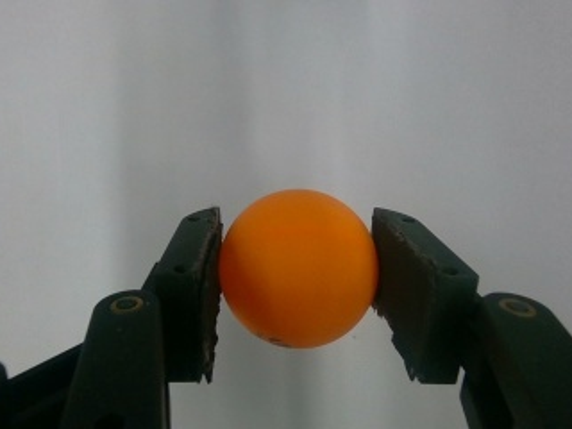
farther from viewpoint the orange ball at pixel (x=297, y=267) vs the point at (x=372, y=163):
the point at (x=372, y=163)
the point at (x=535, y=92) range from camera:
17 centimeters
depth of the point at (x=251, y=272):
8 centimeters
farther from camera (the point at (x=547, y=38) vs the point at (x=63, y=319)):
the point at (x=63, y=319)
the point at (x=161, y=186) distance from lens:
20 centimeters
the point at (x=43, y=358) camera range:
21 centimeters
measured distance the point at (x=547, y=38) to the orange ball at pixel (x=297, y=267):
16 centimeters
